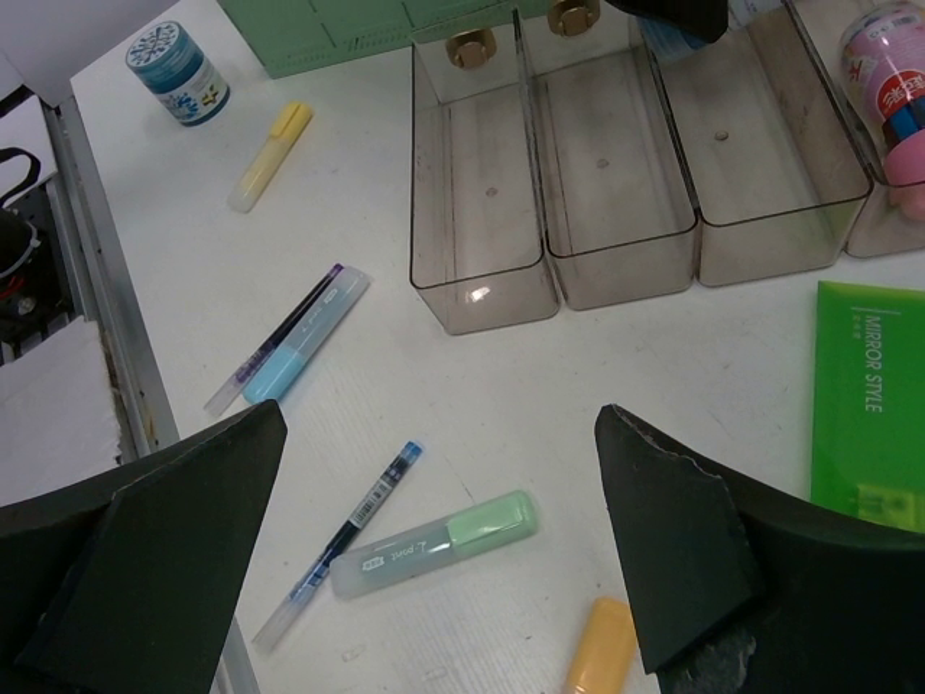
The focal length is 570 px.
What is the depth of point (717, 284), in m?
0.329
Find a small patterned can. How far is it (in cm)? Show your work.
Pixel: (171, 65)
Edge pixels: (155, 95), (202, 53)
Size in pixels = sqrt((202 - 155)**2 + (95 - 53)**2) = 63 px
Actual size ~ 6.0 cm
Distance = focal length * actual size / size in pixels = 570 * 6.0 / 63 = 54.3 cm
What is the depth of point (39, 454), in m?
0.436
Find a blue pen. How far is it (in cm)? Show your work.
Pixel: (286, 613)
Edge pixels: (261, 647), (415, 444)
Size in pixels = sqrt((415 - 261)**2 + (647 - 444)**2) = 255 px
Actual size ~ 14.3 cm
Distance = focal length * actual size / size in pixels = 570 * 14.3 / 255 = 32.0 cm
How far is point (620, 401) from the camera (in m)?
0.318
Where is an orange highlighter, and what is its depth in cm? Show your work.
Pixel: (604, 651)
Edge pixels: (579, 643), (630, 660)
Size in pixels = sqrt((630 - 579)**2 + (660 - 643)**2) = 54 px
Actual size ~ 2.3 cm
Distance = focal length * actual size / size in pixels = 570 * 2.3 / 54 = 24.3 cm
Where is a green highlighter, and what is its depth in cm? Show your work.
Pixel: (499, 521)
Edge pixels: (331, 582), (533, 509)
Size in pixels = sqrt((533 - 331)**2 + (582 - 509)**2) = 215 px
Actual size ~ 12.2 cm
Distance = focal length * actual size / size in pixels = 570 * 12.2 / 215 = 32.3 cm
